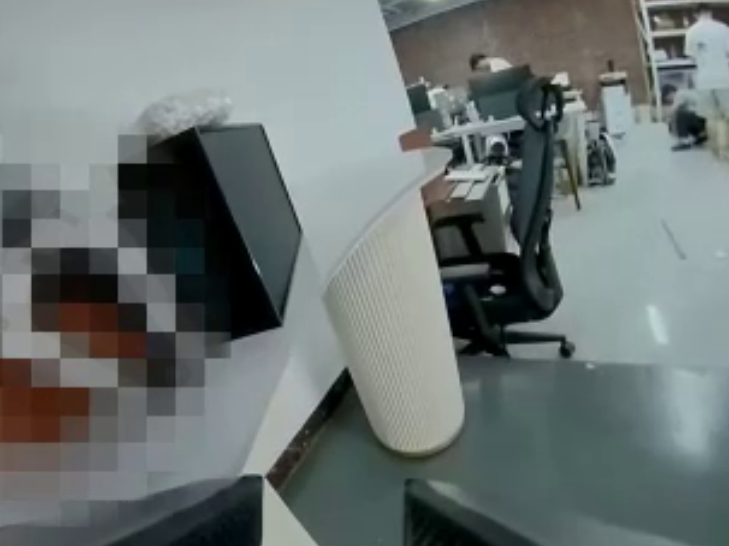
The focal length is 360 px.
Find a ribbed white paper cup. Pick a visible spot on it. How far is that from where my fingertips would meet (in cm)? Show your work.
Where the fingertips would meet: at (308, 475), depth ≈ 10.7 cm
Ribbed white paper cup: at (400, 311), depth ≈ 76.7 cm
Forward = object depth − fingertip depth = 76.7 − 10.7 = 66.0 cm
Right of the fingertips ≈ 15.6 cm
Down from the fingertips ≈ -3.8 cm
Total distance = √(forward² + right² + down²) = √(66.0² + 15.6² + (-3.8)²) = 67.9 cm
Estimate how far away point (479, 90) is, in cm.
299.3
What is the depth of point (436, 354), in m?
0.845
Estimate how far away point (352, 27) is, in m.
1.367
